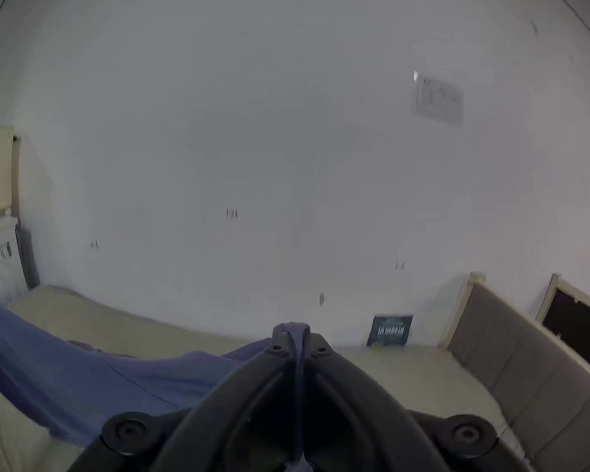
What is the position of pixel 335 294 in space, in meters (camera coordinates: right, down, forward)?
(0.144, 0.210, 0.833)

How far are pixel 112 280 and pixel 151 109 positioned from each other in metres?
0.72

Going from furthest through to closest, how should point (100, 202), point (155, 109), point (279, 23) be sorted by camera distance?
point (100, 202) → point (155, 109) → point (279, 23)

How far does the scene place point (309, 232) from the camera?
78.1cm

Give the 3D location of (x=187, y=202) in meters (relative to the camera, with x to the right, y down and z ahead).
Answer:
(-0.367, -0.114, 0.761)

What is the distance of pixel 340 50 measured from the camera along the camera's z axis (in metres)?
0.63

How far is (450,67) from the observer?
2.029 ft

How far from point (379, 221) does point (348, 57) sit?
571mm

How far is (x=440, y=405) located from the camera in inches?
20.57

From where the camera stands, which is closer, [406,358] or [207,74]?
[207,74]

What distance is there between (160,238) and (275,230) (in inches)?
16.97

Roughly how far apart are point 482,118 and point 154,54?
127.3 centimetres

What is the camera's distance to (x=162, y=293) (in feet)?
2.78

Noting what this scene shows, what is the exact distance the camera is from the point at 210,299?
846mm

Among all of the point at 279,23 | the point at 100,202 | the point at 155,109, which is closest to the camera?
the point at 279,23

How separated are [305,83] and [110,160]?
777 millimetres

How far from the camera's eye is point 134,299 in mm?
862

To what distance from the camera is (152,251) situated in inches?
31.80

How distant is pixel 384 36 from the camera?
0.61 metres

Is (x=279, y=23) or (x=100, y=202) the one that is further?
(x=100, y=202)

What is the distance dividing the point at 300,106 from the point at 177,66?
475 millimetres

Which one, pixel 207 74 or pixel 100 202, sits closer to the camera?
pixel 207 74

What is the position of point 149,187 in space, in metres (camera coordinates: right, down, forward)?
(-0.521, -0.172, 0.749)
